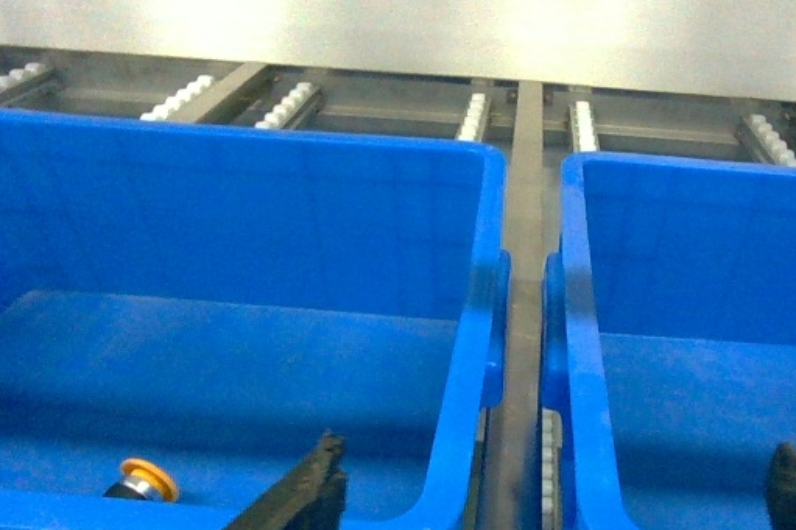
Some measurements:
how far sideways is the yellow cap at pixel [134, 466] from the tool tip
No need to be exact. -> Left by 0.23 m.
Quick check: fingertips to the yellow cap at pixel [134, 466], along the approach axis, how far? No need to be exact. -> 0.20 m.
